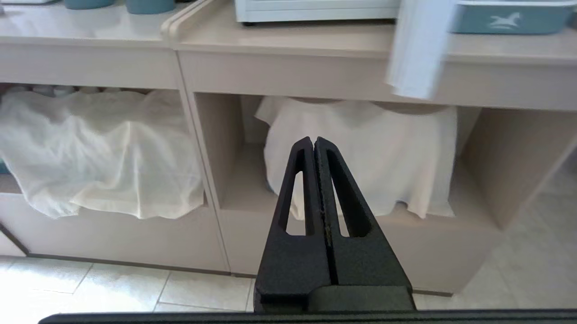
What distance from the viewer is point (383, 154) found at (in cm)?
77.2

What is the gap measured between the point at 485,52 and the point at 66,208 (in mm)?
1171

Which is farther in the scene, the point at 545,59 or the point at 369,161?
the point at 369,161

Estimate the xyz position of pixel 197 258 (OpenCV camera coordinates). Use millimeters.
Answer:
(-335, 360, 1064)

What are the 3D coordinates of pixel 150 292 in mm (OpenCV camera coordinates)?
(-517, 494, 1085)

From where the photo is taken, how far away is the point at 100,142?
86.4 centimetres

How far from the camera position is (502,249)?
1.218 meters

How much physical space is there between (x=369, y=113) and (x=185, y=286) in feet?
3.000

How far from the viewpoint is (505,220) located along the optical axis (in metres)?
0.814

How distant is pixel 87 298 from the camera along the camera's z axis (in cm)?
107.1

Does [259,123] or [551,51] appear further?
[259,123]

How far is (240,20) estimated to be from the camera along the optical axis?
1.969 ft

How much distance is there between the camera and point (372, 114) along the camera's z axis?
0.743 meters

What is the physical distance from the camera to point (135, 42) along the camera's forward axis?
562 millimetres

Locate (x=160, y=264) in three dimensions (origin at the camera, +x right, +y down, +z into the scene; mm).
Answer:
(-493, 401, 1119)

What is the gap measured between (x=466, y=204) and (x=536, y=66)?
0.494 m

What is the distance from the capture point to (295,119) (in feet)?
2.492

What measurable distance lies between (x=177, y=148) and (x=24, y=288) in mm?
875

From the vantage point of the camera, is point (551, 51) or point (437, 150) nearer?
point (551, 51)

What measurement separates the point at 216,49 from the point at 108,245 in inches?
35.37

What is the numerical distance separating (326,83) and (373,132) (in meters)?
0.241

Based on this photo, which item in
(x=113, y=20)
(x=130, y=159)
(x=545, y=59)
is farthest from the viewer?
(x=130, y=159)

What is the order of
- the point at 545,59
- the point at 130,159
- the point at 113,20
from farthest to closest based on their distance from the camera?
the point at 130,159, the point at 113,20, the point at 545,59
